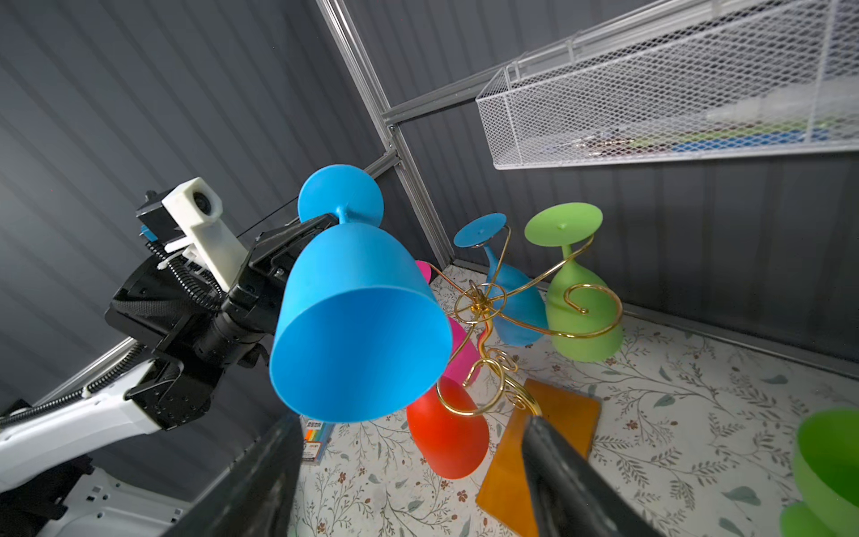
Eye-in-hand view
Operator: the rack at (483, 306) less than 0.1m from the end effector fingertips
(yes/no)
Robot: no
